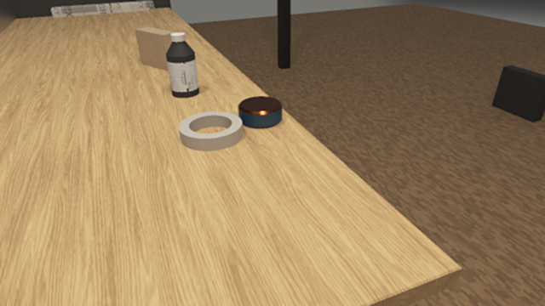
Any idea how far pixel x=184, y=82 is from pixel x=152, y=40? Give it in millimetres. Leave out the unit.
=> 264
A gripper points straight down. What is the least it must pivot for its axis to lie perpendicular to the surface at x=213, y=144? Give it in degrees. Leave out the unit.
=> 90
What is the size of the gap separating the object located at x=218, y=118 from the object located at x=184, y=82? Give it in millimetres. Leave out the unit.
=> 151
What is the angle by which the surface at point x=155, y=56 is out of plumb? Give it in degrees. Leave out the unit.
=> 0
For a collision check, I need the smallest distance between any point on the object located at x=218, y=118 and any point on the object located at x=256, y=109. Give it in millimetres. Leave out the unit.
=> 10
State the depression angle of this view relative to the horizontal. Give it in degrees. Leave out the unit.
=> 30
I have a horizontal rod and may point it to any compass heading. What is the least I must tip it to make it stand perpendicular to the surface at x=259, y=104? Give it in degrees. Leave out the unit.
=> 90
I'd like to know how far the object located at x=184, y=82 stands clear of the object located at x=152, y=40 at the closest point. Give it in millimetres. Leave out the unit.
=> 154
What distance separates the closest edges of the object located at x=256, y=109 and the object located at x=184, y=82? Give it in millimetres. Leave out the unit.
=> 161
